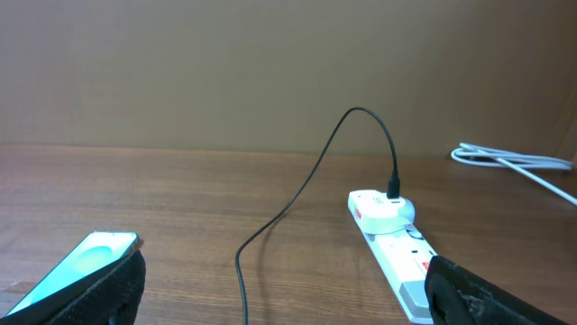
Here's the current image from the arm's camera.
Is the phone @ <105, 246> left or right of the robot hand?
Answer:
left
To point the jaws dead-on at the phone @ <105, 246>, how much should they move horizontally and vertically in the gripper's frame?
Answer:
22.4cm to the left; 17.2cm down
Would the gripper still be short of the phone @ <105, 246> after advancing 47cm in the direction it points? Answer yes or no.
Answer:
no
